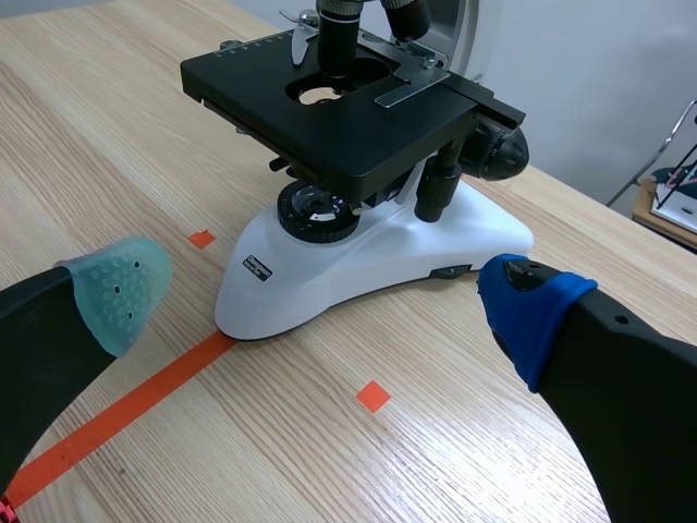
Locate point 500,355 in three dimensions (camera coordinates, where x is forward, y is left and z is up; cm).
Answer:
(36.3, -12.4, -8.2)

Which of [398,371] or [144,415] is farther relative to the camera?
[398,371]

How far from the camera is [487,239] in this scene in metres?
0.389

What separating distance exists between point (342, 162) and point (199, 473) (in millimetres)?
219

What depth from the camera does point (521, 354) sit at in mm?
103

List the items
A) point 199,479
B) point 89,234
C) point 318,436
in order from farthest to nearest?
point 89,234
point 318,436
point 199,479

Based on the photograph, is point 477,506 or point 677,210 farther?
point 677,210

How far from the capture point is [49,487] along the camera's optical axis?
25.6 centimetres

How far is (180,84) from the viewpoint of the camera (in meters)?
0.577

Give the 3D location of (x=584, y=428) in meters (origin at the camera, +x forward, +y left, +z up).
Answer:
(0.084, -0.046, -0.034)

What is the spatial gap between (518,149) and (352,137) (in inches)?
6.38

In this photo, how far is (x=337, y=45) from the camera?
234mm

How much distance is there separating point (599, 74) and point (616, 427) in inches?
55.74

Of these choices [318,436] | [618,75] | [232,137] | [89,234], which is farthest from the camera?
[618,75]

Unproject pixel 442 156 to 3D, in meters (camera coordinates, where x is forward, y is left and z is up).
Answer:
(0.286, -0.059, 0.069)

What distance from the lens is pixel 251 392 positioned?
312 millimetres

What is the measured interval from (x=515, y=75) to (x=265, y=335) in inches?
47.54

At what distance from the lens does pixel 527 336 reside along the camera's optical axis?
0.329ft

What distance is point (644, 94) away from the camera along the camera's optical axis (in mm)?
1220

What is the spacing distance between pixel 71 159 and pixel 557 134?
1321mm

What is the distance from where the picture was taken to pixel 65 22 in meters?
0.648

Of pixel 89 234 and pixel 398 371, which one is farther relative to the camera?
pixel 89 234

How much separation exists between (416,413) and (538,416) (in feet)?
0.324
